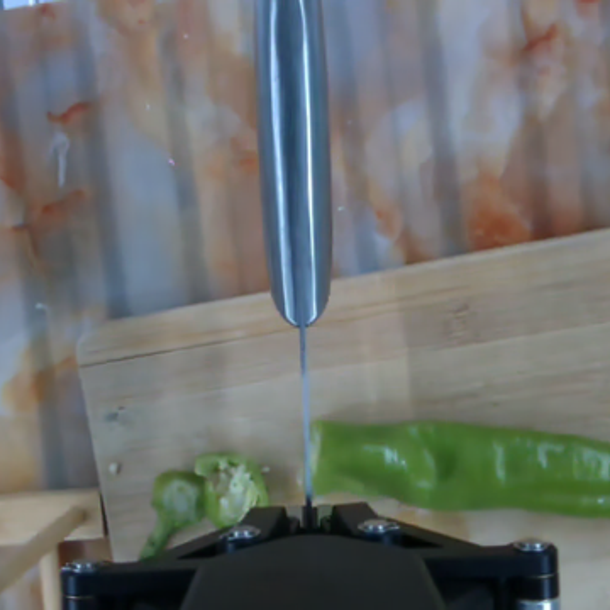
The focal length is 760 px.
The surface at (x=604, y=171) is 0 mm above the countertop.
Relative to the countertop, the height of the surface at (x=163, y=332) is 16 mm.
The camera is 354 mm above the countertop.
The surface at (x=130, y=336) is 17 mm above the countertop.
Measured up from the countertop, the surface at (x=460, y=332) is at 16 mm.
